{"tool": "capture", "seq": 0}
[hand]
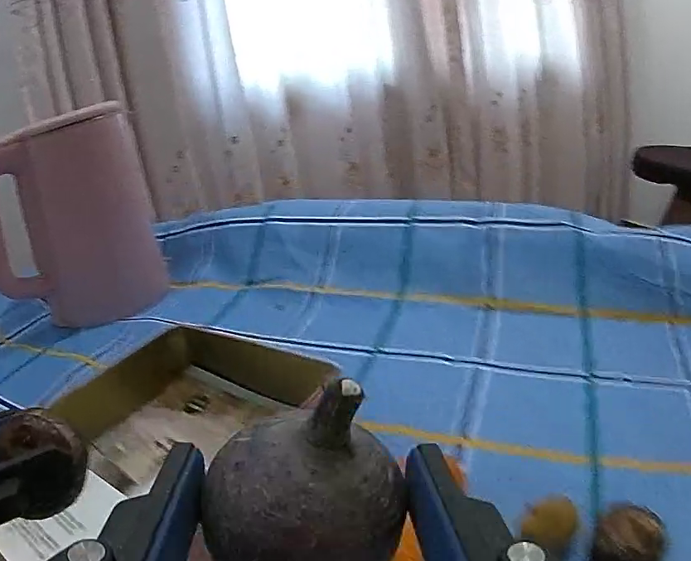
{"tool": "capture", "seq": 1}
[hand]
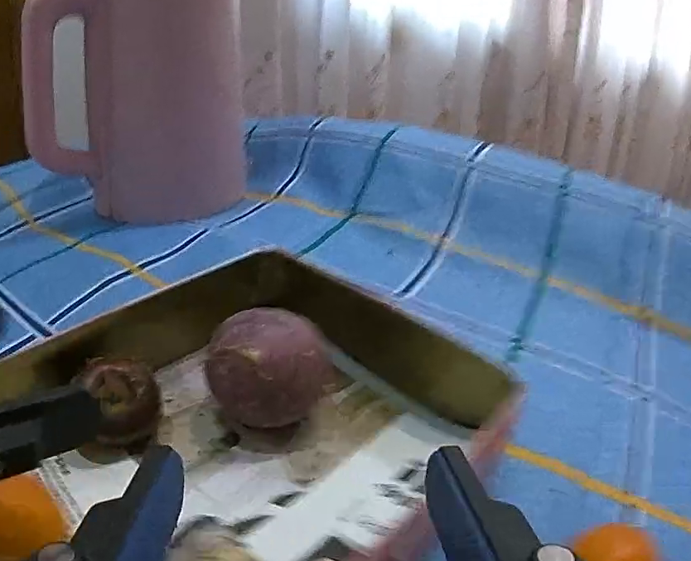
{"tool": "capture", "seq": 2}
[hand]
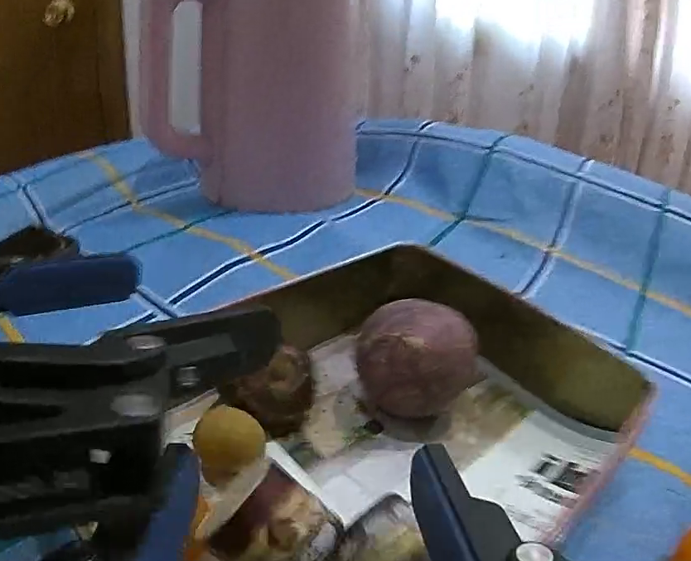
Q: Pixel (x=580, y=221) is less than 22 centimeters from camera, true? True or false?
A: False
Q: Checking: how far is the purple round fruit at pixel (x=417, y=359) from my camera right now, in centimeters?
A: 19.1 centimeters
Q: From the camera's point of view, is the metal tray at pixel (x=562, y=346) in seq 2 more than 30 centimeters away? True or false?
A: False
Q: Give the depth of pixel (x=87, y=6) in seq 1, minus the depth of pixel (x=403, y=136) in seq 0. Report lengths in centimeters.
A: -117.2 centimeters
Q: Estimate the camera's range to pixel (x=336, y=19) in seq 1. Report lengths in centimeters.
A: 98.4 centimeters
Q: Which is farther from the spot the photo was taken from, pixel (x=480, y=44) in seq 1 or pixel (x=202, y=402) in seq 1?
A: Pixel (x=480, y=44) in seq 1
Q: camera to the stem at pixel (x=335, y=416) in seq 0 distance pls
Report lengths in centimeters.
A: 9.9 centimeters
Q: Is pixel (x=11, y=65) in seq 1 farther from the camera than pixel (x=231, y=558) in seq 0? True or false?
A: True
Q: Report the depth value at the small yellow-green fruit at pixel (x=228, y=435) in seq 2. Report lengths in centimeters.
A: 17.6 centimeters
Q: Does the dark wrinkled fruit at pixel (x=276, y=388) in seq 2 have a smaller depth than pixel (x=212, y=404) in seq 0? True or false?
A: True
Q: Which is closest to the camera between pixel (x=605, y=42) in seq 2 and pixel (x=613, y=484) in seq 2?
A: Pixel (x=613, y=484) in seq 2
